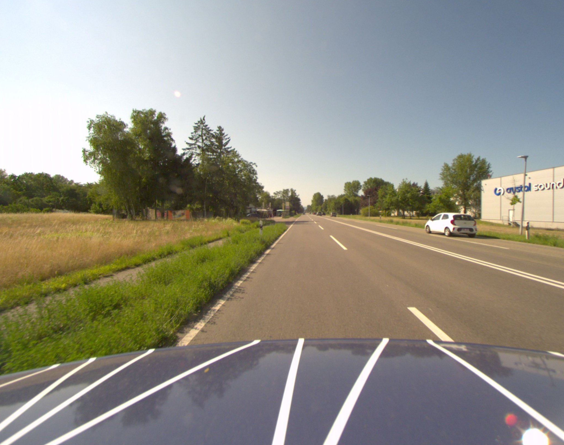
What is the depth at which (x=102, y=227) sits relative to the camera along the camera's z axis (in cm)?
2245

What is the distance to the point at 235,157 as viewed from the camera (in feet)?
146

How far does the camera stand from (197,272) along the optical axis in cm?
602

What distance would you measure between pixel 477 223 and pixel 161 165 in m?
41.7

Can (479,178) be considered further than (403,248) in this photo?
Yes

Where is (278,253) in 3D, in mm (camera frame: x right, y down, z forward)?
(-87, 1255, 10405)

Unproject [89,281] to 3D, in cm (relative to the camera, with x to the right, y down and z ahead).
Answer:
(-475, 147, 670)

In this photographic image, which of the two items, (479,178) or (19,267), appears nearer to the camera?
(19,267)

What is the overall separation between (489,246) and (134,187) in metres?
42.0

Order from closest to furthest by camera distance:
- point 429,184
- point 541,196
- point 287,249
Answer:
point 287,249 → point 541,196 → point 429,184

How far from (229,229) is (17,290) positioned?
15923 millimetres

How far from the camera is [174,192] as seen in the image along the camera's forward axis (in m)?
39.0

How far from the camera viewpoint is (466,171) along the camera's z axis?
59695 millimetres

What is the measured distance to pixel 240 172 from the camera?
43122mm

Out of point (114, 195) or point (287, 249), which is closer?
point (287, 249)

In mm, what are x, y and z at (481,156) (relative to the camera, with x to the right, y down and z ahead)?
(52875, -17418, 61208)

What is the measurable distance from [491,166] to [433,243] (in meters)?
70.4

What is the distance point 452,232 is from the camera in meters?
13.8

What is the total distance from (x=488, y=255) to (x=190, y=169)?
40.4 meters

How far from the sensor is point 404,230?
63.8 feet

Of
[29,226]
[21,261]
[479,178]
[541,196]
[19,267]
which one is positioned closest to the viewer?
[19,267]

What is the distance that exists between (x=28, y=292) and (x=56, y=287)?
1.46 feet

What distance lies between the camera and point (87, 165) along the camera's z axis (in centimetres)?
3669
